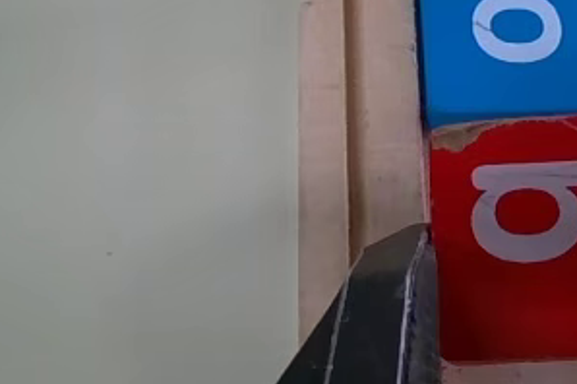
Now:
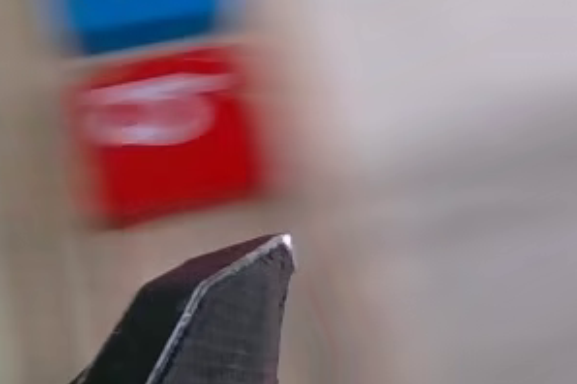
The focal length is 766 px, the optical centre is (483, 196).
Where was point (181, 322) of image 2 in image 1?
on the gripper
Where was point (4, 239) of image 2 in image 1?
hidden
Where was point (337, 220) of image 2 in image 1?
out of view
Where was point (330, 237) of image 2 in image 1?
out of view
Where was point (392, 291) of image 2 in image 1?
out of view
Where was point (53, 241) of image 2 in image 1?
hidden
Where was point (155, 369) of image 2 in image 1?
on the gripper
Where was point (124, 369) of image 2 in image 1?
on the gripper
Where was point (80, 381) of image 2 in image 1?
on the gripper
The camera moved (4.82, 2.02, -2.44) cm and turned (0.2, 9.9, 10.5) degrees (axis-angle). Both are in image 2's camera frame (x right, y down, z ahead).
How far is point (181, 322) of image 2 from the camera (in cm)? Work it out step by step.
In image 1: it moves with the camera, so can't triangulate
Depth ≈ 6.9 cm
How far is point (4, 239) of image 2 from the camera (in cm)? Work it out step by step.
In image 1: hidden, so can't triangulate
Depth ≈ 13.3 cm
